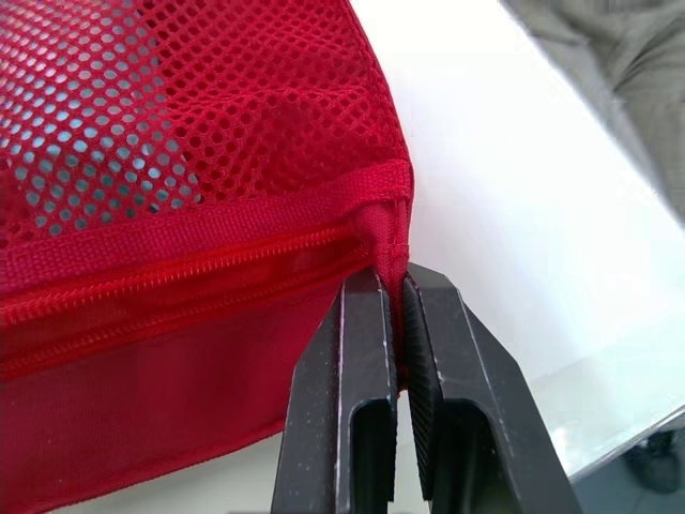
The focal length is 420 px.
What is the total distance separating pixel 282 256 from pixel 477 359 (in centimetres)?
5.6

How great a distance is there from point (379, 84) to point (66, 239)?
9.0 cm

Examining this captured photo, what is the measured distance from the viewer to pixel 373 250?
3.58 inches

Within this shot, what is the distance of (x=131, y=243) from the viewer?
102 millimetres

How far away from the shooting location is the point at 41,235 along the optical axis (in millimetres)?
101

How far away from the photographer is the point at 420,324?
2.83 inches

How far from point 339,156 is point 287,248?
27 millimetres

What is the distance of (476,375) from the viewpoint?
6.3 centimetres

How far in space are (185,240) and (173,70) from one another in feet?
0.195

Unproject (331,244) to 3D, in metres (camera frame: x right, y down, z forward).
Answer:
(-0.003, -0.003, 0.106)

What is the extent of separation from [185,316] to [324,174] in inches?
2.03

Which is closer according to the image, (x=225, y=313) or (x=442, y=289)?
(x=442, y=289)

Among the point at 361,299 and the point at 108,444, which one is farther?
the point at 108,444

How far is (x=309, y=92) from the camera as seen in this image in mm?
118

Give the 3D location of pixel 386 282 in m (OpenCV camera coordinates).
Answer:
(0.009, 0.005, 0.085)

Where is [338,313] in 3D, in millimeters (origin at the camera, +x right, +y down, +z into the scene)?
(-1, 10, 73)

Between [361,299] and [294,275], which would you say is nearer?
[361,299]

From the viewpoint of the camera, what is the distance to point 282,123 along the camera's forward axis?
0.115 m

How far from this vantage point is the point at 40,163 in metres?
0.109

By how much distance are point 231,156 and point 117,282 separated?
4.2cm

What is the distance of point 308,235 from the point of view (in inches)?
4.13
